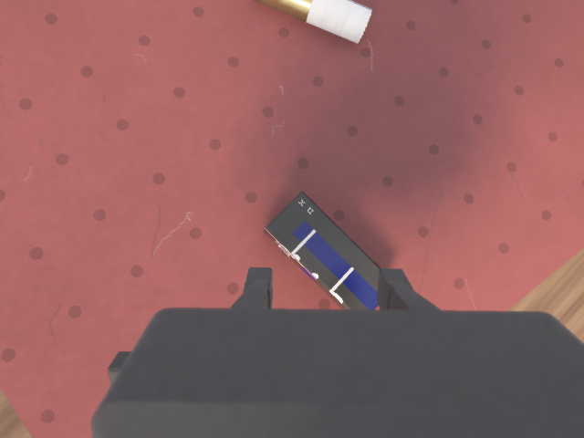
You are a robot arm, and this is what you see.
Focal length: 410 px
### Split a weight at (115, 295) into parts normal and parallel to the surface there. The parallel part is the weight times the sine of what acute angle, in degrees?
0 deg

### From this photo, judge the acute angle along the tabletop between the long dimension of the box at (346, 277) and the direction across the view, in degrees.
44 deg

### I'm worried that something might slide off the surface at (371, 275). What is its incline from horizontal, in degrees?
0 deg

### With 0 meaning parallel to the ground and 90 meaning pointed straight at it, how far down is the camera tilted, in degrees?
79 deg

